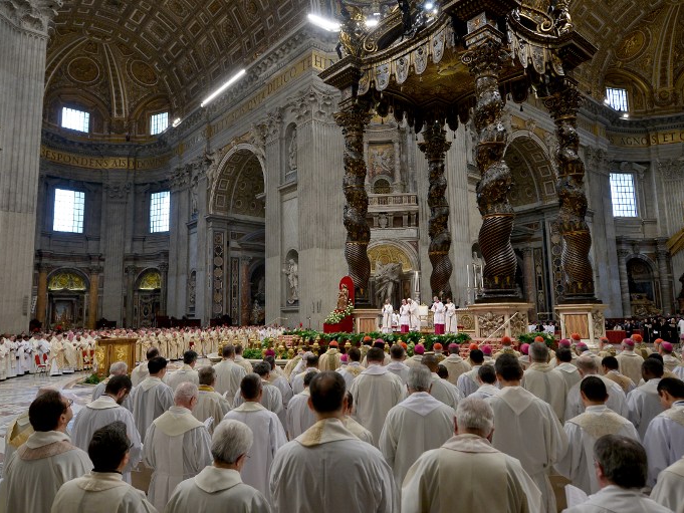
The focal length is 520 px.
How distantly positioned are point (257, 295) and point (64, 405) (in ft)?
82.0

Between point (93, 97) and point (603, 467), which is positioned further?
point (93, 97)

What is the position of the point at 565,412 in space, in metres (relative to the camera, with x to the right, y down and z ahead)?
(2.09, 1.45, 4.86)

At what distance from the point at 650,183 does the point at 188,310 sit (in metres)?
26.9

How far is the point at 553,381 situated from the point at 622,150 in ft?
97.8

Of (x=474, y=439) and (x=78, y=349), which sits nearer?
(x=474, y=439)

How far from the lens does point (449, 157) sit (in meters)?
19.7

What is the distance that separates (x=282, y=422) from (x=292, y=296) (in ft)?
50.4

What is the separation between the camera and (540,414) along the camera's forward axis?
3.43 metres

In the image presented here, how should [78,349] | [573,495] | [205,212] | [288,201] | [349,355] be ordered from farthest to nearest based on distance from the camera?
[205,212] → [288,201] → [78,349] → [349,355] → [573,495]

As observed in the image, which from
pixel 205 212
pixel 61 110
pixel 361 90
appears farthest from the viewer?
pixel 61 110

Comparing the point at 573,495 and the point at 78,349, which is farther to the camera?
the point at 78,349

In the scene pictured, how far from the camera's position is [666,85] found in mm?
29949

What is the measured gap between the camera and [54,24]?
26.4 meters

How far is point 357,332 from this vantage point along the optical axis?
11350 millimetres

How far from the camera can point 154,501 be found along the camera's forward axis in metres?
3.65

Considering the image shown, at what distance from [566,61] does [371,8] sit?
22.2 feet

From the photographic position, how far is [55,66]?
100 ft

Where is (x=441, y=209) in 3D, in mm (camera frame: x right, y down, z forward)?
(2284, -1086, 11941)

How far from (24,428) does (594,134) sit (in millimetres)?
30338

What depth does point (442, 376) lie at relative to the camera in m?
5.08

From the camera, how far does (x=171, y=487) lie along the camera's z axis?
359cm

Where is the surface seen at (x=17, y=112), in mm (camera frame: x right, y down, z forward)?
(-11233, -4973, 17758)
